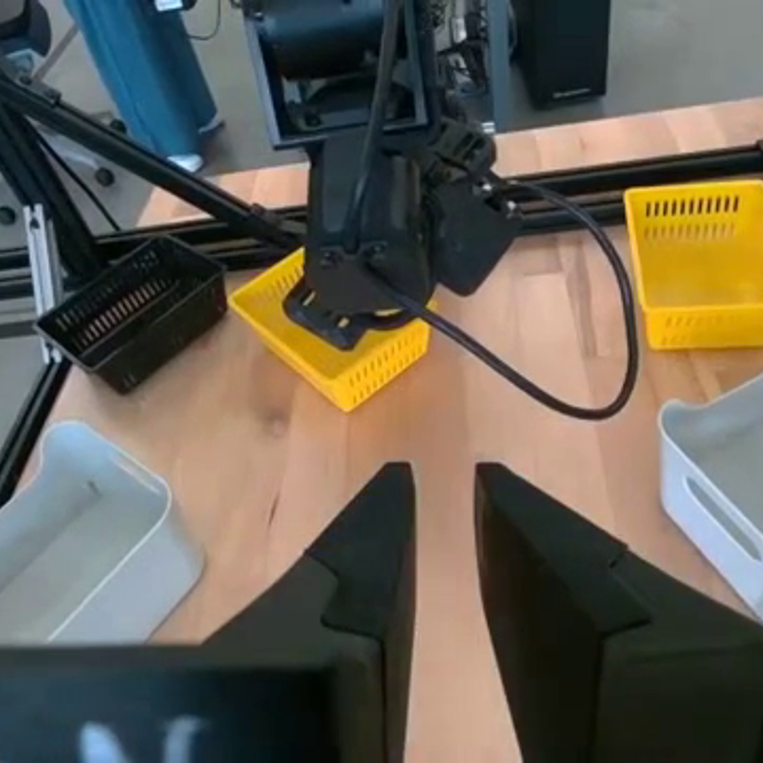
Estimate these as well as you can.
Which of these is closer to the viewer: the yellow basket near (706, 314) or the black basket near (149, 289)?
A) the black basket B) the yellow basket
B
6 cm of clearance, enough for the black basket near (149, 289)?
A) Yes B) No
B
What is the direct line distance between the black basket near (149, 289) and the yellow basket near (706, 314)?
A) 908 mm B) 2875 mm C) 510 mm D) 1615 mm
C
